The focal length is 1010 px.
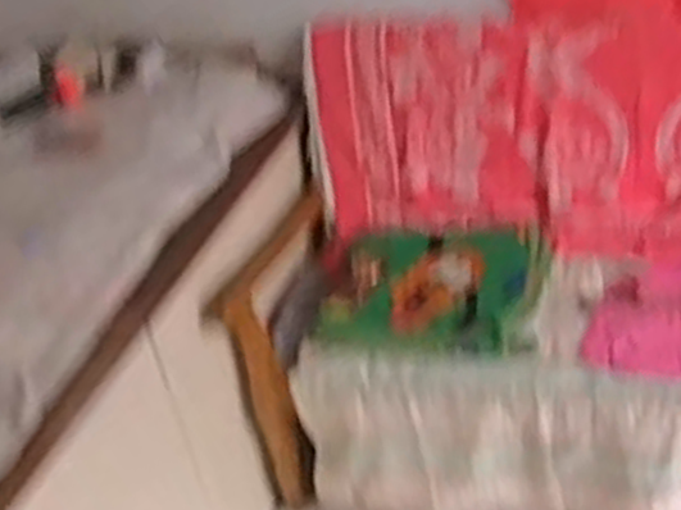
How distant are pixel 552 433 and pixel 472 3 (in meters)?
0.807

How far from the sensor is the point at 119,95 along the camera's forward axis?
2094 mm

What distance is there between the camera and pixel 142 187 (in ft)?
5.835

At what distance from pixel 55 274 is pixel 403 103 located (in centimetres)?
74.5

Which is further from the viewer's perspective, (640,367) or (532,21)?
(532,21)

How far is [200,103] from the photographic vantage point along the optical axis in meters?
2.035

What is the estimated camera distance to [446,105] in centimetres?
194.7

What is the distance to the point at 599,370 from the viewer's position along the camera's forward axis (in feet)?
5.289

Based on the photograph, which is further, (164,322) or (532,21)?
(532,21)

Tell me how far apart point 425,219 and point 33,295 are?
785 millimetres

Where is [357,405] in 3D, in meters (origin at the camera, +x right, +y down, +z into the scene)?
(0.032, 0.268, 1.794)

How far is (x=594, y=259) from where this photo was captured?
1.867m

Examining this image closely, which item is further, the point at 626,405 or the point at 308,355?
the point at 308,355

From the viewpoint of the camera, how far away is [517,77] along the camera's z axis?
1886mm

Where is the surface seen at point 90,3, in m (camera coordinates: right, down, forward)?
(-0.509, -0.518, 2.156)

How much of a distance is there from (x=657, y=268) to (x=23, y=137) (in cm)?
122.4

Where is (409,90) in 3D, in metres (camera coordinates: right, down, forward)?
(0.137, -0.319, 1.960)

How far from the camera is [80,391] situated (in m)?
1.453

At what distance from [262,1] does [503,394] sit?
0.934 metres

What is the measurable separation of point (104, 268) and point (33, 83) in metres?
0.730

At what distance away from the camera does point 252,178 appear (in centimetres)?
190.7
